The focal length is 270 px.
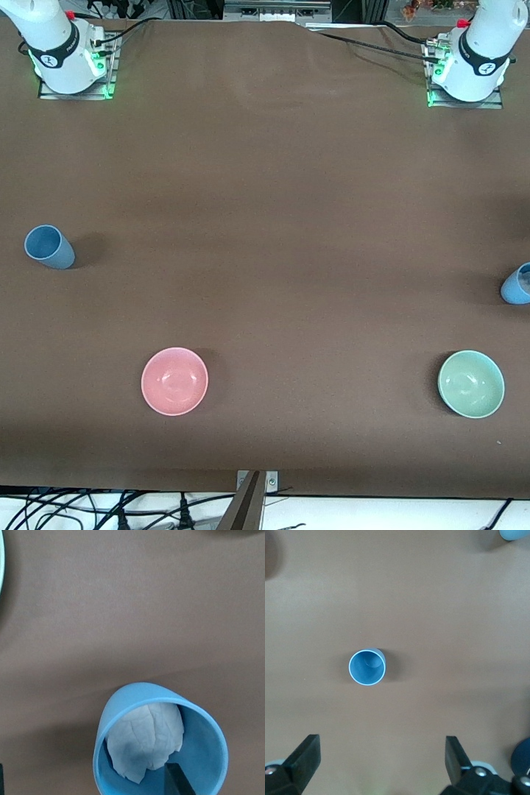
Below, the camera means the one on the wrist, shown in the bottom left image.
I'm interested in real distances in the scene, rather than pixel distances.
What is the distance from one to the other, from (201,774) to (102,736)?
0.079 m

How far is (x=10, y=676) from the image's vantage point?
0.789 ft

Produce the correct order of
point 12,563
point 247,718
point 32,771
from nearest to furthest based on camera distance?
point 12,563 < point 32,771 < point 247,718

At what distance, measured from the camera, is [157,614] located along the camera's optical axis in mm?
251

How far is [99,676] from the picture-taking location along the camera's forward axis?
9.89 inches

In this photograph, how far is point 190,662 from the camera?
10.26 inches

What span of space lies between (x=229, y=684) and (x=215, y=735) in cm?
10.8

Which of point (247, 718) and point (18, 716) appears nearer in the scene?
point (18, 716)

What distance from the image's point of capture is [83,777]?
0.261m

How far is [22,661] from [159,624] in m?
0.129

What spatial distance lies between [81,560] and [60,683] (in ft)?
0.365

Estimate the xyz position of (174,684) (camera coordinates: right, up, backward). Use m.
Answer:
(0.038, -0.021, -0.262)

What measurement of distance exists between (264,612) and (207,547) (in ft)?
0.258

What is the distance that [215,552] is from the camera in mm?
251

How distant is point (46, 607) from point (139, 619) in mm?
84

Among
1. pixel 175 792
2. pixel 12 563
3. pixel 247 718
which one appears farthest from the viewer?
pixel 247 718

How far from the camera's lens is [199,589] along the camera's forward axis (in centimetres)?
25.3

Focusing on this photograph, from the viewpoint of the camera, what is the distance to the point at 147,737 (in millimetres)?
221

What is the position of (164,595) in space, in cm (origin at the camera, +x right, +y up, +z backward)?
(2.8, 6.0, -25.0)

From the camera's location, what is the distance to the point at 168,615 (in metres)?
0.253

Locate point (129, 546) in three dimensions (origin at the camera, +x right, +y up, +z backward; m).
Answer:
(-0.003, 0.102, -0.241)

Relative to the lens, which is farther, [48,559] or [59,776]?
[59,776]

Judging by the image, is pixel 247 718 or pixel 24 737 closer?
pixel 24 737
